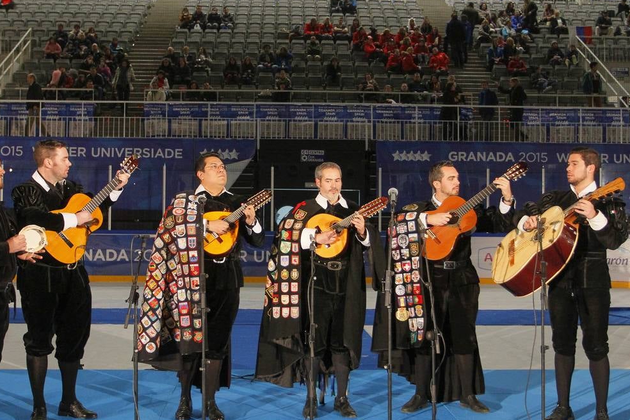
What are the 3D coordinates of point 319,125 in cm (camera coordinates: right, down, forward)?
(11, -201, 1803)

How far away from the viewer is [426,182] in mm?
16952

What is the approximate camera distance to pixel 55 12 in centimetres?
2660

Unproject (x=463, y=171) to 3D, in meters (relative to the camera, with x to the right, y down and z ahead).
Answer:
(3.32, -0.87, 17.01)

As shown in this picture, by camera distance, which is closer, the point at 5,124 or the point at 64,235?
the point at 64,235

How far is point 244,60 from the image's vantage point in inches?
808

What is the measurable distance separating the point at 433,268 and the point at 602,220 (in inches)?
57.5

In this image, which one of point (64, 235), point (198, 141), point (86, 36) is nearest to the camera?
point (64, 235)

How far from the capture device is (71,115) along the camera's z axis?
17.8 meters

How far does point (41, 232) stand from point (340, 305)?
2482mm

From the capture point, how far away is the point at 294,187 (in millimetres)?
17198

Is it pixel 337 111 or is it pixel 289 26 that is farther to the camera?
pixel 289 26

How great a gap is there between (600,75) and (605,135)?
2.96 m

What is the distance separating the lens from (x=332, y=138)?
706 inches

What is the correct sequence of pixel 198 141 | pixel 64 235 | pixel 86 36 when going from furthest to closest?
pixel 86 36, pixel 198 141, pixel 64 235

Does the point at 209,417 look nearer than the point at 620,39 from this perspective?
Yes

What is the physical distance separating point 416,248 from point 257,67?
15700 millimetres

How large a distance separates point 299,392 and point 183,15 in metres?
19.9

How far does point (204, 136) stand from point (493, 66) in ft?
31.6

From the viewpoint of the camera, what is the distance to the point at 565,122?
18301 mm

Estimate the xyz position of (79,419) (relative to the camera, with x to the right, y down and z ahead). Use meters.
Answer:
(-1.95, 1.73, 6.31)

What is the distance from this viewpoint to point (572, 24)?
27272mm

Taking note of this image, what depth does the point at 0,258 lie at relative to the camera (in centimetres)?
540
